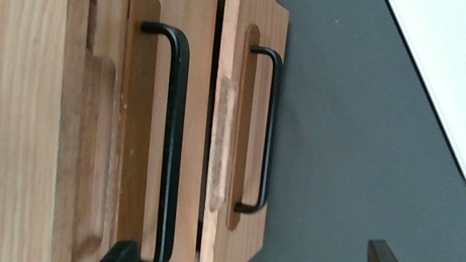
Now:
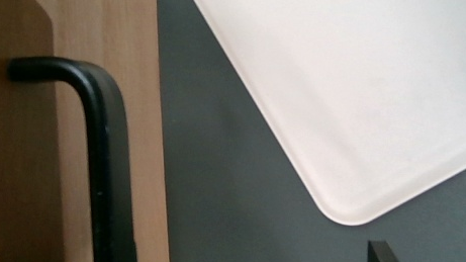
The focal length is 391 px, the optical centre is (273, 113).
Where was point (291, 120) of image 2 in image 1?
[453, 105]
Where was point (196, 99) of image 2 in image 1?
[372, 76]
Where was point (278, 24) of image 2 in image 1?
[455, 24]
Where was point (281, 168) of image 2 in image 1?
[436, 142]
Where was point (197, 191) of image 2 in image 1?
[359, 150]
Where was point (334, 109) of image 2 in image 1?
out of view
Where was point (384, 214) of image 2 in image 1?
out of view
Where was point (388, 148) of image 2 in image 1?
out of view
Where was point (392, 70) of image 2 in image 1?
out of view
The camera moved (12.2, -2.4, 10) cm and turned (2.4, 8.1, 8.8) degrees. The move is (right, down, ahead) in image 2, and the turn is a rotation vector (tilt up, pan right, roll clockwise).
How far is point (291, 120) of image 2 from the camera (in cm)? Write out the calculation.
Same point in image 1: (453, 105)
Lens distortion: small
With the camera's turn undone = (453, 105) rotated by (-2.4, -8.1, -8.8) degrees = (388, 99)
Shift in x = 388 - 291 = 97 px
Pixels from centre = 388 - 273 = 115 px
Depth = (focal length * move right - pixels from centre * move ahead) / shift = (391 * 12.2 - 115 * 10) / 97 = (4770.2 - 1150) / 97 = 3620.2 / 97 = 37.3 cm
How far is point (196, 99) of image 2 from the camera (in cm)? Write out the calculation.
Same point in image 1: (372, 76)
Lens distortion: small
With the camera's turn undone = (372, 76) rotated by (-2.4, -8.1, -8.8) degrees = (309, 83)
Shift in x = 309 - 196 = 113 px
Pixels from centre = 309 - 273 = 36 px
Depth = (focal length * move right - pixels from centre * move ahead) / shift = (391 * 12.2 - 36 * 10) / 113 = (4770.2 - 360) / 113 = 4410.2 / 113 = 39.0 cm
